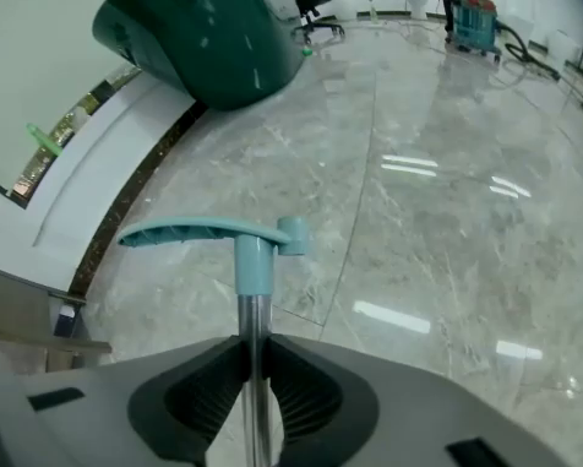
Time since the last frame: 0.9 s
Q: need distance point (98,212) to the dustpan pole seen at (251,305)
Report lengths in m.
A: 1.043m.
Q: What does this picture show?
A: It shows a gripper holding a metal pole with a plastic end in a room with a polished floor.
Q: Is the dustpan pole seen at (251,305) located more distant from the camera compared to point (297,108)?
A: No.
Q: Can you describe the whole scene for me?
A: A gripper holds a metal pole with a plastic piece on its end, above a glossy tiled floor that reflects the lights. A large rounded green object stands near a pale wall with dark trim on the left. Farther back are the base of a wheeled chair and a machine with a hose.
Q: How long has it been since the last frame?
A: It has been 0.9 s since the last frame.
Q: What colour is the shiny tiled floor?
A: Grey
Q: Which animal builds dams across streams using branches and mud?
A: The beaver
